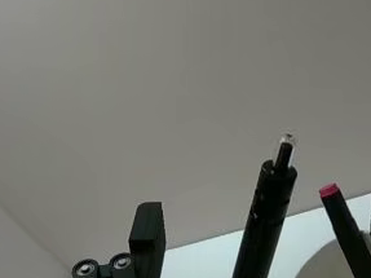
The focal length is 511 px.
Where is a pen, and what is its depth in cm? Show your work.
Location: (261, 242)
Opposite edges: (245, 228), (278, 237)
Span in pixels = sqrt((278 - 245)**2 + (237 - 228)**2) = 34 px
True span ~ 1.2 cm
Distance = focal length * true span / span in pixels = 511 * 1.2 / 34 = 18.0 cm
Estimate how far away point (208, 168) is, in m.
0.690
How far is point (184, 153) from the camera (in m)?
0.689
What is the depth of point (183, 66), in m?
0.608
